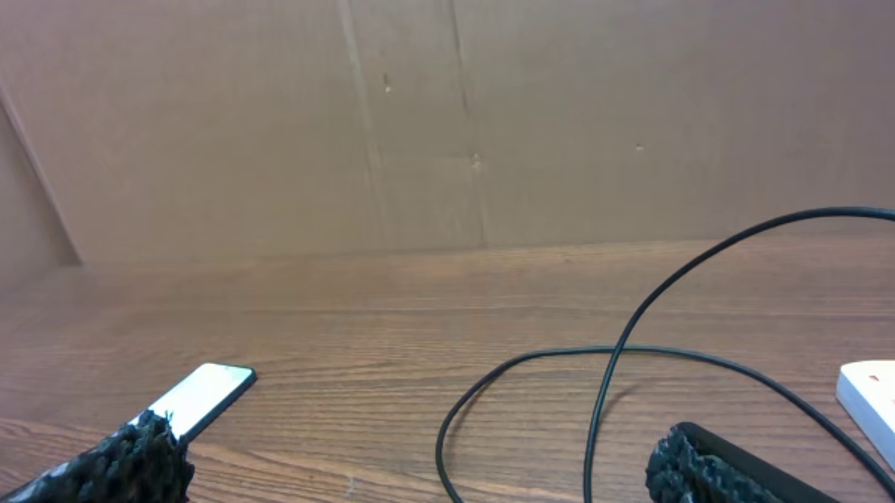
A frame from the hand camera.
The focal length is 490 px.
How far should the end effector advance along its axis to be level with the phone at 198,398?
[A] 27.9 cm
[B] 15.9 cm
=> [A] 27.9 cm
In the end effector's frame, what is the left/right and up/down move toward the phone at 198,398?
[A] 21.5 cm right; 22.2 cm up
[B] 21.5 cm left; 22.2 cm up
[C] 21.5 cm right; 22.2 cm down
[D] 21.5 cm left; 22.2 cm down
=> [D] 21.5 cm left; 22.2 cm down
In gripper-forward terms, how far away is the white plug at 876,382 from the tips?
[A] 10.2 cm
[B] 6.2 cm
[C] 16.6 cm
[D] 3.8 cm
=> [C] 16.6 cm
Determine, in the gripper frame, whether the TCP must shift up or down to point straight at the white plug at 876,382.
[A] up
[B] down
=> [B] down
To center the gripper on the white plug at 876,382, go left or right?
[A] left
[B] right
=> [B] right
